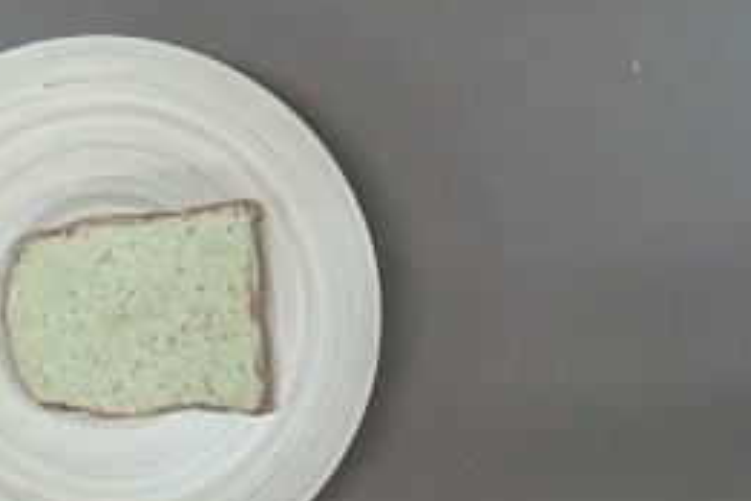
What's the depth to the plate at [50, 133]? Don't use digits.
Sixty-one centimetres

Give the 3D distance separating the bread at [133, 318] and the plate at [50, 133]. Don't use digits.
Eleven centimetres

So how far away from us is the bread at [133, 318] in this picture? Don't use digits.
Sixty-one centimetres

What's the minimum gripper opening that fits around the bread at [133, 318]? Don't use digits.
Fourteen centimetres

